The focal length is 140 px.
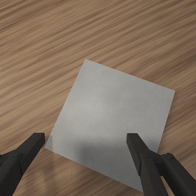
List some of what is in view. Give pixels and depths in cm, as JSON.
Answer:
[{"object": "tile", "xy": [108, 121], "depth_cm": 14.0}]

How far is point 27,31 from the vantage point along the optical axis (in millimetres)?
171

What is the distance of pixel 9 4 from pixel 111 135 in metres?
0.210

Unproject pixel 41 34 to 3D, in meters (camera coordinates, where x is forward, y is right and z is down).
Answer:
(0.169, -0.069, -0.077)

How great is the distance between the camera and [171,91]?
14.4 centimetres

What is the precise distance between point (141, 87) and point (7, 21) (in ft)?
0.606

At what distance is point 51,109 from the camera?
14.7cm

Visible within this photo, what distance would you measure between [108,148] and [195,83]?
116mm

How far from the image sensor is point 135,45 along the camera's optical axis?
160mm

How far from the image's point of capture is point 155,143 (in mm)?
133

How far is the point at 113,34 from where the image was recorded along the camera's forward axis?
0.164 m

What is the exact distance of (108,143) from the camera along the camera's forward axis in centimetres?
13.5

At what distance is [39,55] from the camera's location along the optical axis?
162mm

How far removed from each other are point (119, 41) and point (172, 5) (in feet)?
0.275

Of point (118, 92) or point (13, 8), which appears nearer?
point (118, 92)

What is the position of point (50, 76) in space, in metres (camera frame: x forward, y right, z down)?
(0.156, -0.053, -0.024)
